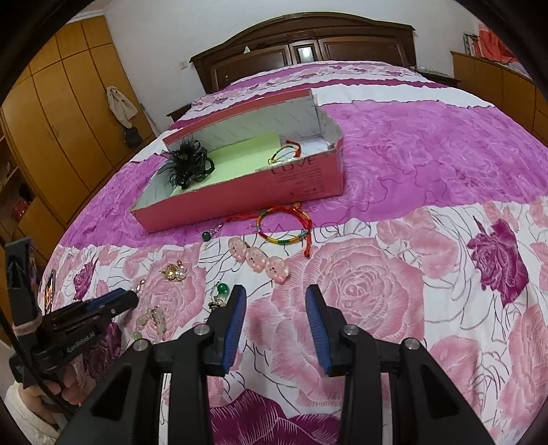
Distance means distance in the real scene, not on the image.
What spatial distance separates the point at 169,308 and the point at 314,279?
0.135 metres

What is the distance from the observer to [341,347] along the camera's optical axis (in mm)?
70

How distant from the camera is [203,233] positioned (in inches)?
8.69

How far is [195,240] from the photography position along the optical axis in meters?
0.229

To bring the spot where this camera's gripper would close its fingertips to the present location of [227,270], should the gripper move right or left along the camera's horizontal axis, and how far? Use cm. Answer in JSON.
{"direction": "left", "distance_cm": 4.4}

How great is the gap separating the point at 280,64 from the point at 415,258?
185.8 cm

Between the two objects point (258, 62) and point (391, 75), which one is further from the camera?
point (258, 62)

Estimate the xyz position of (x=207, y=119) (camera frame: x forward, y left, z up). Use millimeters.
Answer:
(288, 109, 191)

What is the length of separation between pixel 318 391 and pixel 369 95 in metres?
0.665

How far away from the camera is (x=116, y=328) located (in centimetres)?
16.7

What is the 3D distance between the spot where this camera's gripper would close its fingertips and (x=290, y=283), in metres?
0.030

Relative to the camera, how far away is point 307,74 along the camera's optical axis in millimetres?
937

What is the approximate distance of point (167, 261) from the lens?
0.713 feet

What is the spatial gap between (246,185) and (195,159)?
0.165 meters

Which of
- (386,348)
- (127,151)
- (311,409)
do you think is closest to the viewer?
(386,348)

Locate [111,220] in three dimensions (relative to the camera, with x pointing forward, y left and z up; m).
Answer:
(0.339, 0.340, 0.037)

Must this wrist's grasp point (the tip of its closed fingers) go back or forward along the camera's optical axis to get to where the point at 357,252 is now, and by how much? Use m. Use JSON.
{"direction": "forward", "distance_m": 0.028}

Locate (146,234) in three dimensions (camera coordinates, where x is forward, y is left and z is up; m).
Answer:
(0.268, 0.188, 0.005)

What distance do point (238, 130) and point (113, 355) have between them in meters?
0.356

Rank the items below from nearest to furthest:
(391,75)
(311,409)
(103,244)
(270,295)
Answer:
(311,409) → (270,295) → (103,244) → (391,75)

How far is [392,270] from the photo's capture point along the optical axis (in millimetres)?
136

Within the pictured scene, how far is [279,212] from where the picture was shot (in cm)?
21.3

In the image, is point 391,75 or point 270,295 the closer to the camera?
point 270,295

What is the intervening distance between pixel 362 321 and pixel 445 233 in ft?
0.367

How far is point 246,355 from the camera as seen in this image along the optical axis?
12.7cm

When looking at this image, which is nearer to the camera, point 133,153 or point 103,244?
point 103,244

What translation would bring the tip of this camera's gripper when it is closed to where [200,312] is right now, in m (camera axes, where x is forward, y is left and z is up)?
(0.033, 0.064, -0.027)
